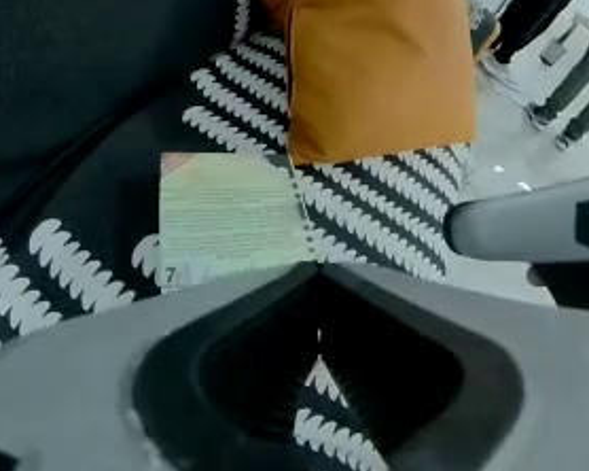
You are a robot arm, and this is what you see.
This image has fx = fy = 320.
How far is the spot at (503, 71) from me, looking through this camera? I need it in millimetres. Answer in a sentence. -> The estimated depth of the spot at (503, 71) from the camera is 1780 millimetres.
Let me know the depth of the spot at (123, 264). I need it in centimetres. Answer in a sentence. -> From where the picture was taken, the spot at (123, 264) is about 35.1 centimetres away.
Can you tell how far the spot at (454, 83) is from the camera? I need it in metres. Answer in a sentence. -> The distance between the lens and the spot at (454, 83) is 0.458 metres.
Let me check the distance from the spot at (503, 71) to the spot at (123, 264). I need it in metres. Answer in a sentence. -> The Euclidean distance from the spot at (503, 71) to the spot at (123, 264) measures 2.464 metres.
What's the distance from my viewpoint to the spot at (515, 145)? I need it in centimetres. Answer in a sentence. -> The camera sees the spot at (515, 145) at a depth of 154.0 centimetres.
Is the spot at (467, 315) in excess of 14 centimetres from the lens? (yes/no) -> No.
